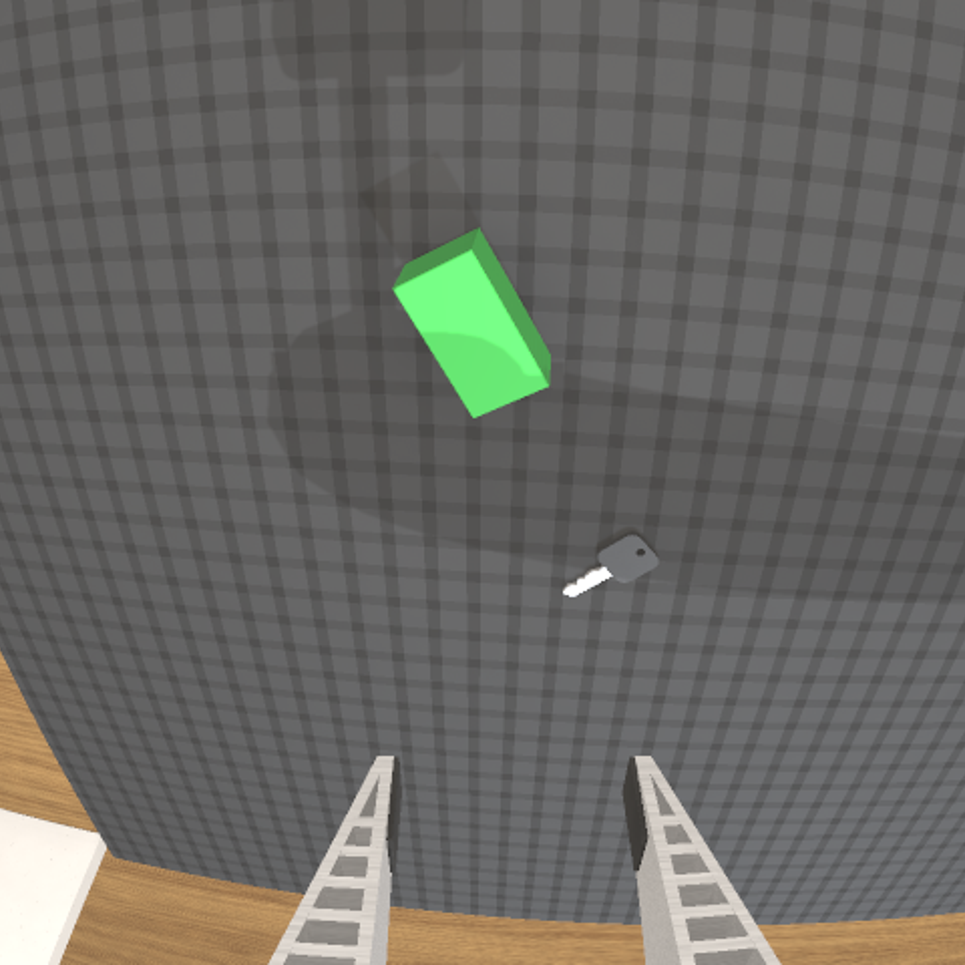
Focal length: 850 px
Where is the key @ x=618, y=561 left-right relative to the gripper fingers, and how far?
Right: 5.3 centimeters
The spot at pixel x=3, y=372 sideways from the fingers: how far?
Left: 21.8 centimeters
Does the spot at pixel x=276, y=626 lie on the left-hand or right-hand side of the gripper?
Left
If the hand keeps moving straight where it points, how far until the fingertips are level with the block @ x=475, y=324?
Approximately 16.9 centimeters
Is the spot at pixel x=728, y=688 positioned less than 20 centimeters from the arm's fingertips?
No
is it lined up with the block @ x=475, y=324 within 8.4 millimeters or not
No
